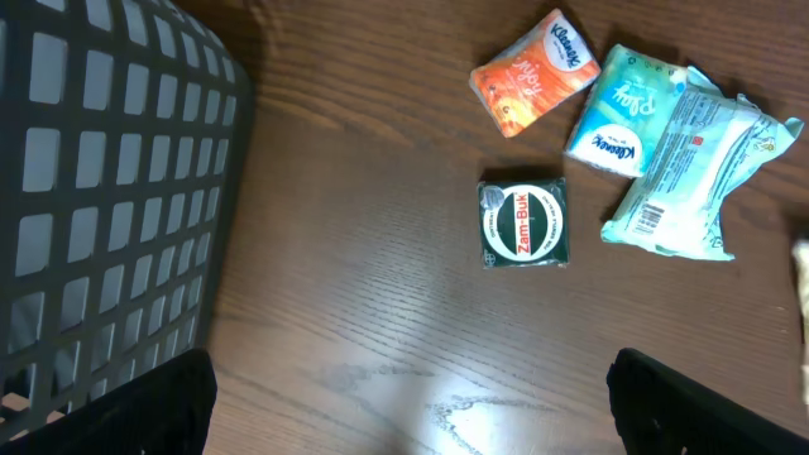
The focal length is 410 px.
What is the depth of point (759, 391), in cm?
30.7
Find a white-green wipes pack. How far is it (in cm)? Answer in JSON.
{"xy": [695, 171], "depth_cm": 25.9}
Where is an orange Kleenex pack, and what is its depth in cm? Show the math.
Pixel: (534, 73)
Edges: (487, 110), (582, 39)
Span in pixels = sqrt((582 - 487)^2 + (110 - 39)^2) = 119 px
True span ≈ 7.5 cm
Distance from the camera = focal length * true span / span in pixels = 410 * 7.5 / 119 = 25.8 cm
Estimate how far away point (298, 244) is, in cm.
35.4
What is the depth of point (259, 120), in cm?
34.3
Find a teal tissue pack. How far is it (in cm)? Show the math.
Pixel: (627, 113)
Edges: (601, 169), (651, 57)
Span in pixels = sqrt((651 - 601)^2 + (169 - 57)^2) = 123 px
True span ≈ 7.6 cm
Distance from the camera = focal length * true span / span in pixels = 410 * 7.6 / 123 = 25.3 cm
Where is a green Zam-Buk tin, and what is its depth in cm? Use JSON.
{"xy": [523, 224], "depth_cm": 29.5}
